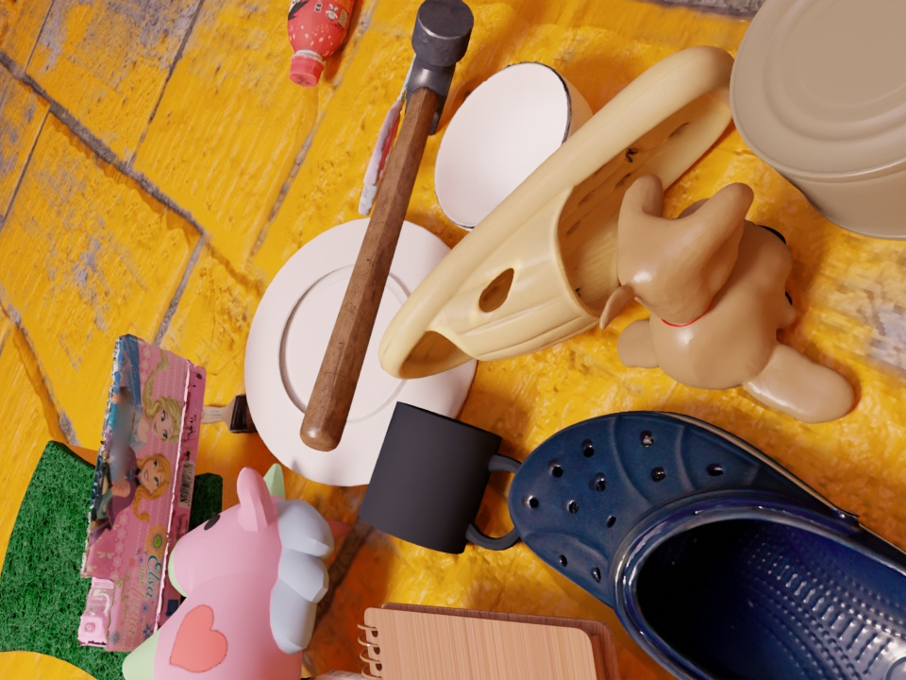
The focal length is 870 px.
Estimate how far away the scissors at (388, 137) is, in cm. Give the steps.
Edges: (412, 60), (362, 215)
Actual span across the line of sight ~ 13.7 cm
Span in the image = sqrt((412 - 362)**2 + (215 - 60)**2) = 163 px
Distance = focal length * actual span / span in the image = 870 * 13.7 / 163 = 73.1 cm
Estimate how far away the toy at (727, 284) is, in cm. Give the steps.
Edges: (636, 180), (851, 410)
Actual span across the line of sight ~ 15.5 cm
Span in the image = sqrt((851 - 636)**2 + (410 - 180)**2) = 315 px
Distance = focal length * actual span / span in the image = 870 * 15.5 / 315 = 42.8 cm
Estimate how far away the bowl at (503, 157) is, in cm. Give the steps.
Edges: (441, 209), (572, 84)
Actual span across the line of sight ~ 11.9 cm
Span in the image = sqrt((572 - 441)**2 + (209 - 84)**2) = 181 px
Distance = focal length * actual span / span in the image = 870 * 11.9 / 181 = 57.2 cm
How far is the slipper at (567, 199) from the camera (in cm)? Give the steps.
Edges: (406, 379), (731, 56)
Actual span across the line of sight ~ 26.5 cm
Span in the image = sqrt((731 - 406)**2 + (379 - 56)**2) = 458 px
Distance = focal length * actual span / span in the image = 870 * 26.5 / 458 = 50.3 cm
